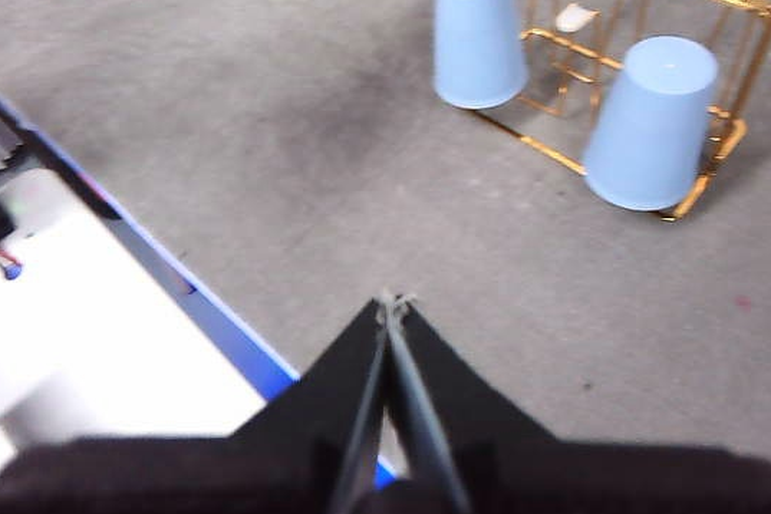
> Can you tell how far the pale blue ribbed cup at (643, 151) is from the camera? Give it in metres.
0.448 metres
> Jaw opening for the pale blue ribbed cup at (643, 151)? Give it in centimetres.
7.3 centimetres
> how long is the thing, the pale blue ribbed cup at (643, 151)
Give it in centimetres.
12.7 centimetres
